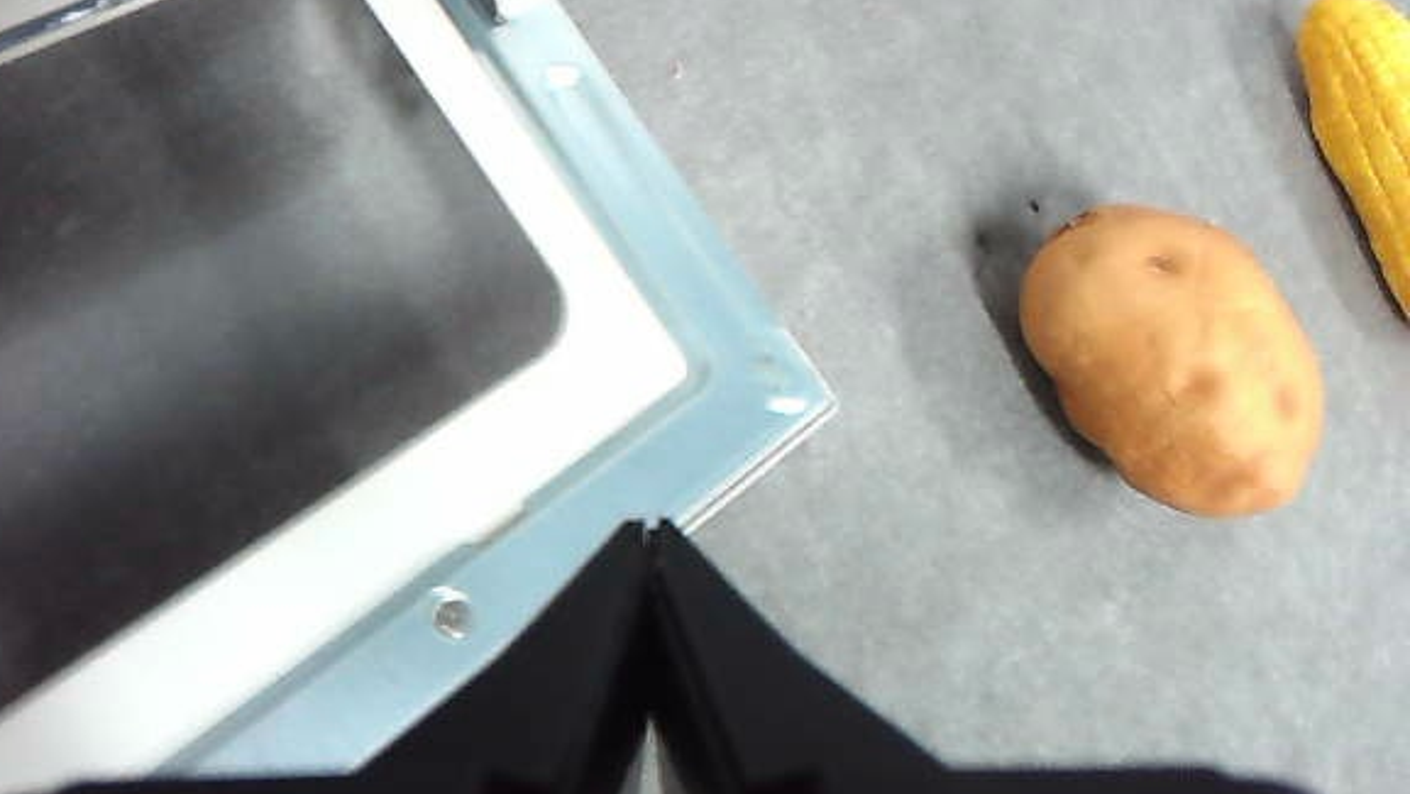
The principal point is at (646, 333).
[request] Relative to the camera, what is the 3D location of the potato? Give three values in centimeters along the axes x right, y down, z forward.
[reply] 13.6, 0.6, 28.5
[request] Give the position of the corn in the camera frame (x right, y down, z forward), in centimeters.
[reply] 24.2, -9.9, 38.2
